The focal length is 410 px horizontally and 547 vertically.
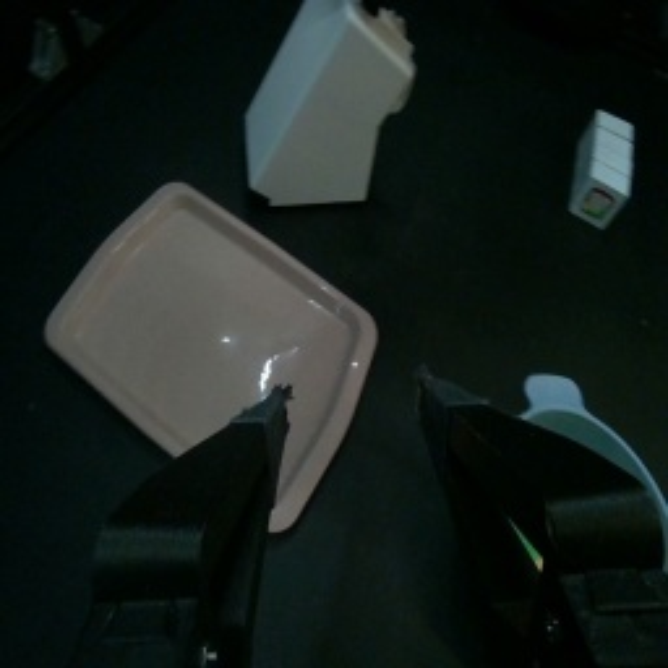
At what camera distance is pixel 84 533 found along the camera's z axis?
0.277 meters

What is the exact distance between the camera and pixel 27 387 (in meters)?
0.310

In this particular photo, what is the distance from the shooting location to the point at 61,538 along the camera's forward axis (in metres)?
0.275

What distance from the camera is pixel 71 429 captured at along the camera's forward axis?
30.2 centimetres

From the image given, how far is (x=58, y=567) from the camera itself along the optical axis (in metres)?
0.268

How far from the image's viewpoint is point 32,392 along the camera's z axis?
0.309 metres

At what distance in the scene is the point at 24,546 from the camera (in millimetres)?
271

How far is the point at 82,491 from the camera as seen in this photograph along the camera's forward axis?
28.7cm

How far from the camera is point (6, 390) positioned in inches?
12.17
